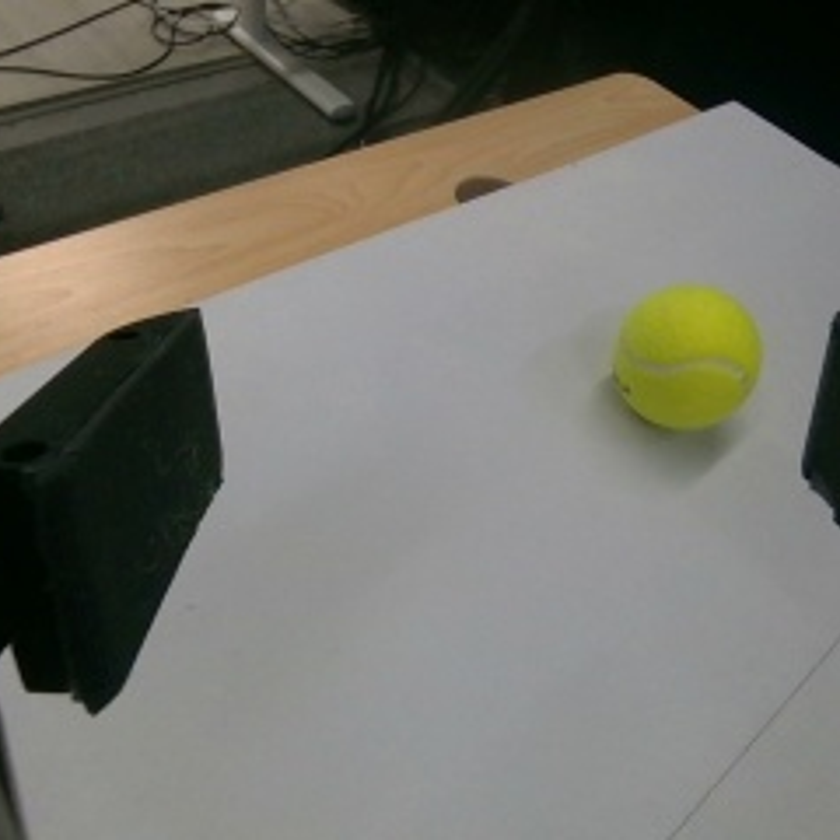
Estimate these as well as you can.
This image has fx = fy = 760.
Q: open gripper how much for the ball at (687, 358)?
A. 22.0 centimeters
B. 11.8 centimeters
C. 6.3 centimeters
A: C.
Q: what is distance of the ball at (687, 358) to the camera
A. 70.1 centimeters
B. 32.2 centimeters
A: B.
